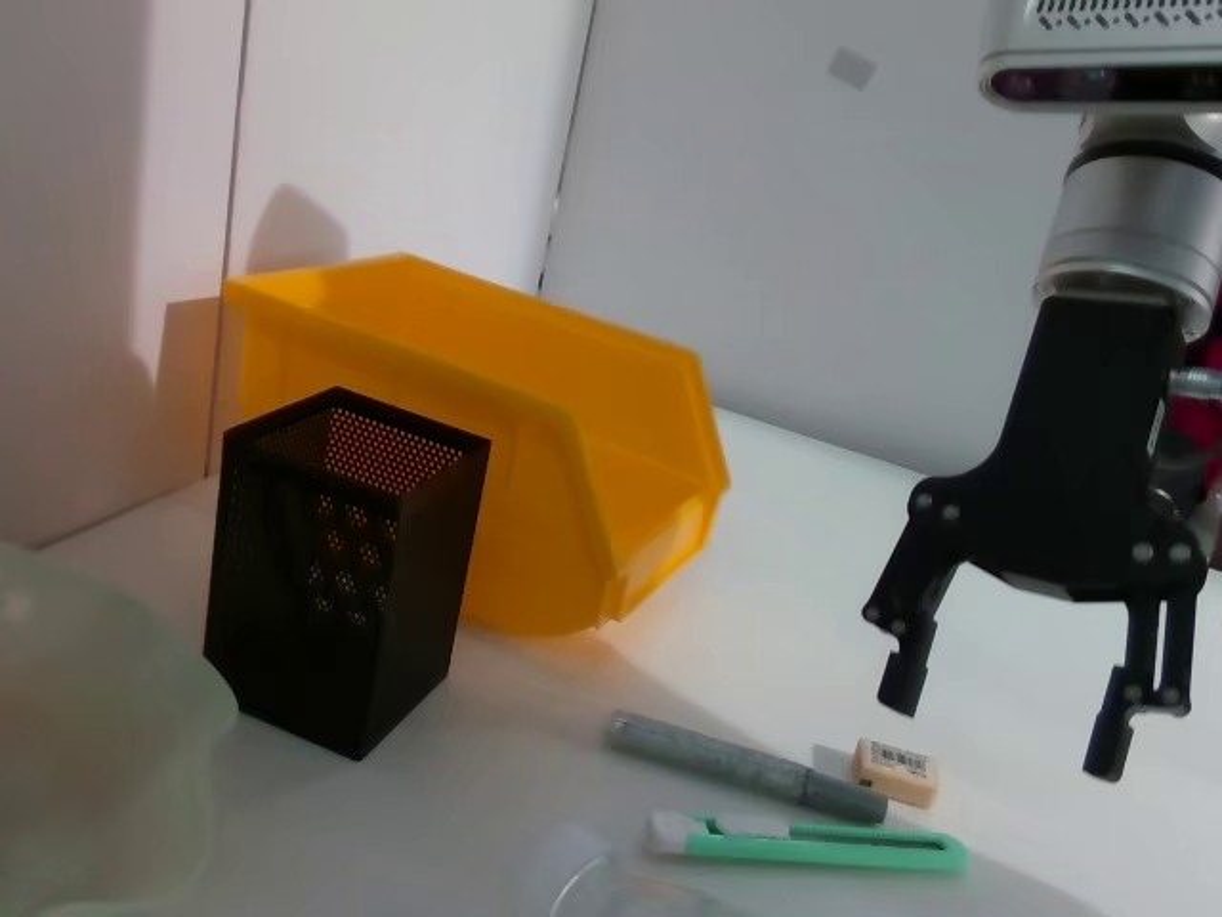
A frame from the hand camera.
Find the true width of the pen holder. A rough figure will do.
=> I'd put it at 10 cm.
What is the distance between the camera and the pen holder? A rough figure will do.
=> 40 cm.
